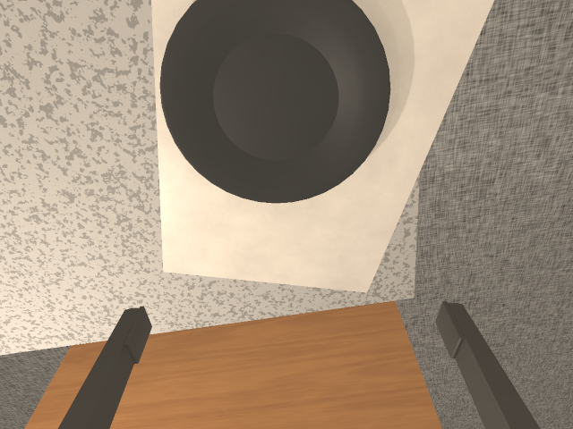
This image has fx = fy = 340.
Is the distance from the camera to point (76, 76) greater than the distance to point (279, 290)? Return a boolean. False
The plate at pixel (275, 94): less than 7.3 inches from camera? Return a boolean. False
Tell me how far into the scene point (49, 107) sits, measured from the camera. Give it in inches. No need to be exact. Point (49, 107) is at a depth of 14 inches.
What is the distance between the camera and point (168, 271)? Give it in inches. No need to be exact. The camera is separated from point (168, 271) by 19 inches.
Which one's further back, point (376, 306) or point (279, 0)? Between point (376, 306) and point (279, 0), the more distant from the lens is point (376, 306).
